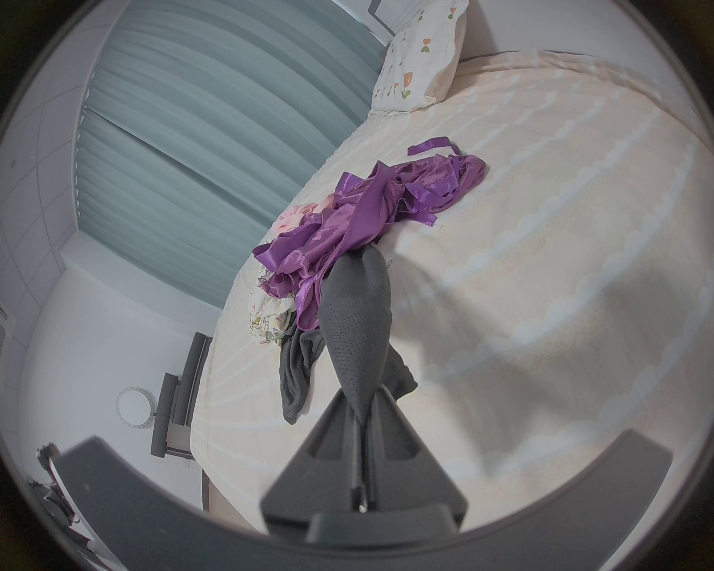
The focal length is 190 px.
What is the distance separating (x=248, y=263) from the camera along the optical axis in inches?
50.50

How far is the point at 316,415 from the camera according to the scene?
0.213m

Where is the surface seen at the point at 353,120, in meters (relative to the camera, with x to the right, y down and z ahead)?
(-0.019, -1.136, 1.074)

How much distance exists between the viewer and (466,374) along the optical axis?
0.125 meters

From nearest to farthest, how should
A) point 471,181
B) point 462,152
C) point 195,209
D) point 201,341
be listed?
point 471,181 < point 462,152 < point 195,209 < point 201,341

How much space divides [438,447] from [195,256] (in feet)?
8.375

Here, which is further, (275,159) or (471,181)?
(275,159)

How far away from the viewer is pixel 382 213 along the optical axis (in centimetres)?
24.0

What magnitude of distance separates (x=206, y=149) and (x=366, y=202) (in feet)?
5.506

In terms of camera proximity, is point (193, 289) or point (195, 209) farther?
point (193, 289)

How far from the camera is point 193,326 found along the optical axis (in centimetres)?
208.6

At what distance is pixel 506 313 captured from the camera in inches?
4.83

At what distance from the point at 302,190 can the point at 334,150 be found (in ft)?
1.625

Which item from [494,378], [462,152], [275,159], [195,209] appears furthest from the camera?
[195,209]

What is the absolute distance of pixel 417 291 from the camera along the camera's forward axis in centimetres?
19.3

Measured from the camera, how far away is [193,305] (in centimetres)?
219.4

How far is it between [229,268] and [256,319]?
2.079 m

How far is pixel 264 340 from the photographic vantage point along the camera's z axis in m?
0.398

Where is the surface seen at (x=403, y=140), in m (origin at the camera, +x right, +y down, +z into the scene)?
(0.109, -0.337, 0.376)

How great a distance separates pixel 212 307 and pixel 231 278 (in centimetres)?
78.3

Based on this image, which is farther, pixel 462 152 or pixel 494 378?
pixel 462 152

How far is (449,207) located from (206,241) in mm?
2234

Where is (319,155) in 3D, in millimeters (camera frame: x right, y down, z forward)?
(-268, -957, 1234)
